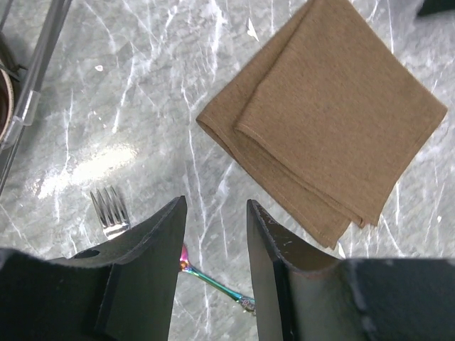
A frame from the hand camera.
Relative to the gripper, the spoon is on the right.
In the left-right direction, the fork at (109, 207) is displaced from the claw by 4.5 in left.
The axial distance from the jaws to the spoon is 0.3 in.
The remaining forward travel before the fingers are even with the fork at (109, 207) is 2.7 in.
